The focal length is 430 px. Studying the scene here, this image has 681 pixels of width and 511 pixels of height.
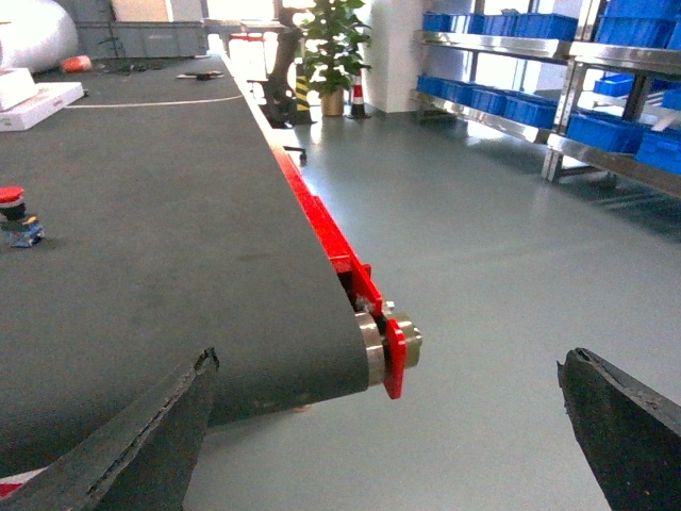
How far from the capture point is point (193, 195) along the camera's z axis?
2.547ft

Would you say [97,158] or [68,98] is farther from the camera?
[68,98]

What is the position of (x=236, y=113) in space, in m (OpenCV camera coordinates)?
(-0.354, -0.480, 1.346)

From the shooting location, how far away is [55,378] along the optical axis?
0.394m

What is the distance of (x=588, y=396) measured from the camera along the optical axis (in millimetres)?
90

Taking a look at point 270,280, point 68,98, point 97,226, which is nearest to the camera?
point 270,280

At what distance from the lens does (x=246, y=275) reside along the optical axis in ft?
1.781

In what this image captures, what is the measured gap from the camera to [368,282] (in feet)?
1.760

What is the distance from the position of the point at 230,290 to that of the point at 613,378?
472 mm

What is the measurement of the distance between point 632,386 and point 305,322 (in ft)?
1.300

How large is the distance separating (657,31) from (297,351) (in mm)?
2734

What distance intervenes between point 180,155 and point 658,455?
3.415ft

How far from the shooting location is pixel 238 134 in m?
1.128

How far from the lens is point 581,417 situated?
92mm

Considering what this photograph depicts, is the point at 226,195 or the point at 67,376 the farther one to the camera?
the point at 226,195

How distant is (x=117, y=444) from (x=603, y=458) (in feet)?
0.299

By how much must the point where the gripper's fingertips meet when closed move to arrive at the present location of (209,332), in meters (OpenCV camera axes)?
(-0.155, 0.048, 0.346)

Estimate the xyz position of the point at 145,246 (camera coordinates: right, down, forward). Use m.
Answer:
(-0.290, -0.027, 0.607)

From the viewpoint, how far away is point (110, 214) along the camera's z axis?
698 mm

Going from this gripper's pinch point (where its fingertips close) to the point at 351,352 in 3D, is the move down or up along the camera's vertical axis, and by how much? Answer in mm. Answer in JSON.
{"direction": "down", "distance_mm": 70}

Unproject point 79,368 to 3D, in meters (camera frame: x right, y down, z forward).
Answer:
(-0.256, 0.099, 0.404)

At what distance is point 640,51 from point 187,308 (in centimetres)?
275.3

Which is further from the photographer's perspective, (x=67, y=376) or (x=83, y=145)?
(x=83, y=145)

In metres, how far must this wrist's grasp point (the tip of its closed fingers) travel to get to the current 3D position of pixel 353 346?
0.357

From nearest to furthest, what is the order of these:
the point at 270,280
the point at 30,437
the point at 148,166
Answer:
the point at 30,437 < the point at 270,280 < the point at 148,166

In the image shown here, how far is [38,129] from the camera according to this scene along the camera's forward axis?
116.1 cm

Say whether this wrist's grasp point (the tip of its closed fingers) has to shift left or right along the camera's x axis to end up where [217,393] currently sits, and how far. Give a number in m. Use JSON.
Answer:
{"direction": "left", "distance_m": 0.134}
